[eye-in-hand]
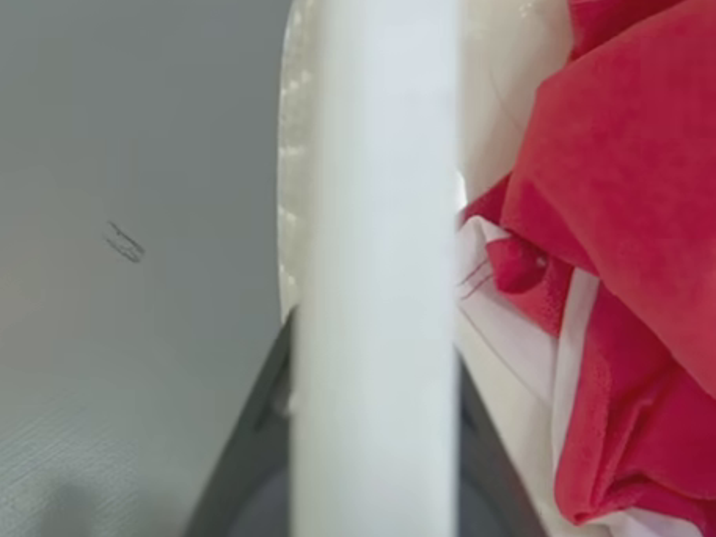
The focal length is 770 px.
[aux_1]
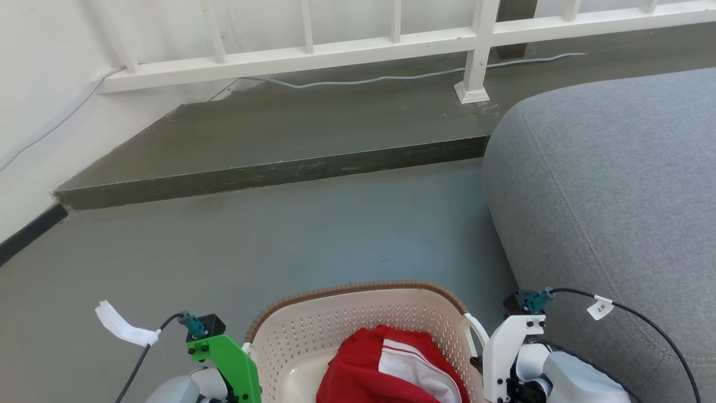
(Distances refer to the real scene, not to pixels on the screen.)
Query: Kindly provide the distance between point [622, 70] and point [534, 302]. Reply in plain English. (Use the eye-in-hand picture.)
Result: Roughly 58 millimeters in a straight line.
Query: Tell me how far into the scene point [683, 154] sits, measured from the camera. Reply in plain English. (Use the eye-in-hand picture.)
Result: Estimated at 160 millimeters.
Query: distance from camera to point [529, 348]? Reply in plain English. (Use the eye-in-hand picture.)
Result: Somewhere near 201 millimeters.
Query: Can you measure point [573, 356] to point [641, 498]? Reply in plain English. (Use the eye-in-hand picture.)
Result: About 41 millimeters apart.
